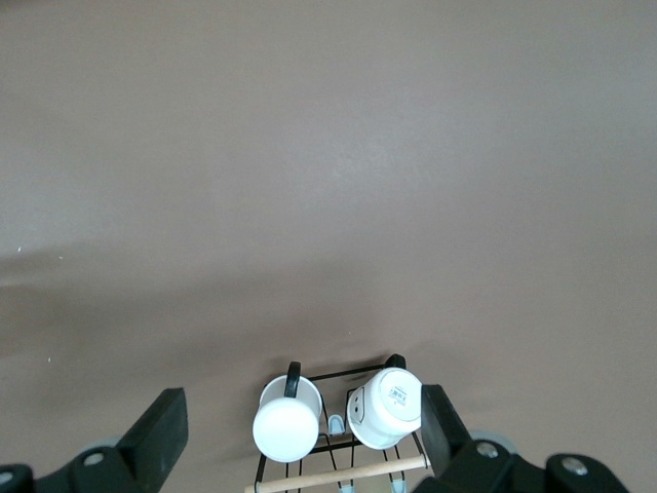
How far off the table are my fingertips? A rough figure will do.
Roughly 478 mm
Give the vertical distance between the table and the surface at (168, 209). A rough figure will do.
Roughly 0 mm
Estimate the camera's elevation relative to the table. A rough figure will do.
Roughly 633 mm
